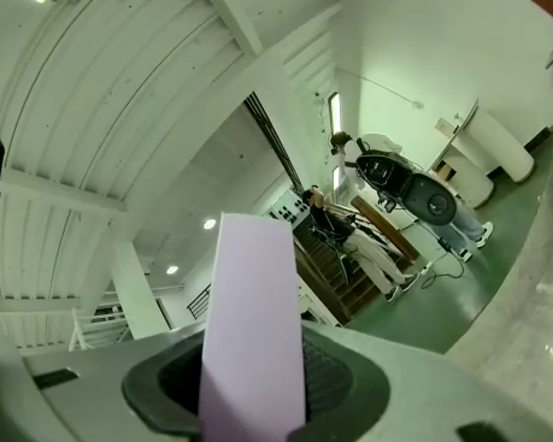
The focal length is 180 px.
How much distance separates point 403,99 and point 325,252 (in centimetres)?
337.7

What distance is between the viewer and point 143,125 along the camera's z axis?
4.222ft

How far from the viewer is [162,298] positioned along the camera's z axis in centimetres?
668.4

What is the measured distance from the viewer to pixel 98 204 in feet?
4.11

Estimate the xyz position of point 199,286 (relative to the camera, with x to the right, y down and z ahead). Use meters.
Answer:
(-3.518, 2.995, 7.567)

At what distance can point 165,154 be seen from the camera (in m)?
1.51

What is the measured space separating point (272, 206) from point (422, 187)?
790.3 cm

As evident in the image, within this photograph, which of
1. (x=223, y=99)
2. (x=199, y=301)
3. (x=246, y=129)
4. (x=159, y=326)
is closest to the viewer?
(x=159, y=326)

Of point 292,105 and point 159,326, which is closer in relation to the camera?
point 159,326

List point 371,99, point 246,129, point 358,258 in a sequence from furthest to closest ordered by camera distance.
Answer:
point 246,129
point 371,99
point 358,258

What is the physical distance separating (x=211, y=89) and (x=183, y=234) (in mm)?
6688

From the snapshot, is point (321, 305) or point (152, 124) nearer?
point (152, 124)

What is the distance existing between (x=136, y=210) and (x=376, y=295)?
328.8 centimetres

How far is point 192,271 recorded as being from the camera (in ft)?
25.92

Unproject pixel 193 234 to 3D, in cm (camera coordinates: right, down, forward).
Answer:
(-361.2, 55.8, 738.5)

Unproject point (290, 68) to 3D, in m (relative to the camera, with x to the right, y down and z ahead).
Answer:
(0.217, -1.873, 1.887)

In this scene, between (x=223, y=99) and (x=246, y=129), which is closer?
(x=223, y=99)

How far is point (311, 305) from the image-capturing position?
9.090 feet

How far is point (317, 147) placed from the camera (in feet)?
11.84

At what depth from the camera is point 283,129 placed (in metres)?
2.62

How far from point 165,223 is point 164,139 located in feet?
17.80

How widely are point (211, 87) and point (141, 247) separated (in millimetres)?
6499

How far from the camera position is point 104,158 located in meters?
1.18
